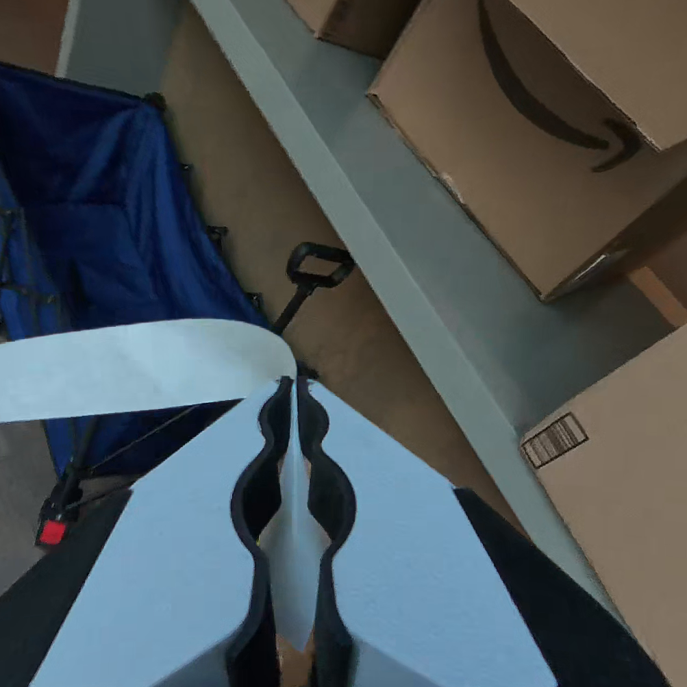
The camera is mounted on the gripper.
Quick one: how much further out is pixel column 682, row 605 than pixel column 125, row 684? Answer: 19.5 inches
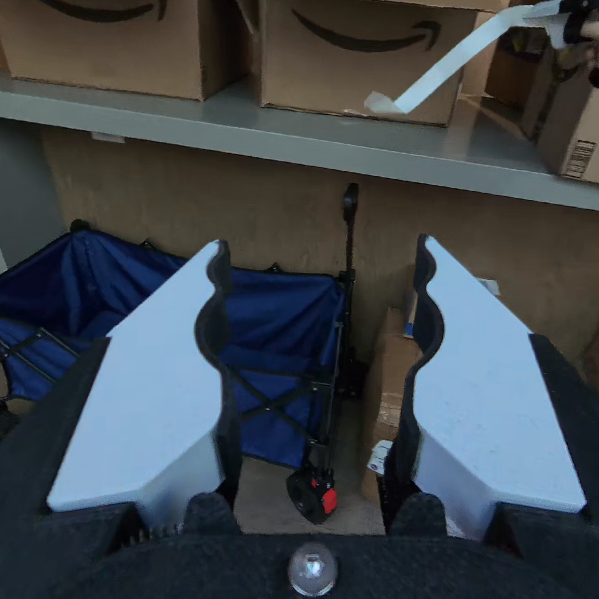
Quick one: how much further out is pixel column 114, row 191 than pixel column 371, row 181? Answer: 8.9 inches
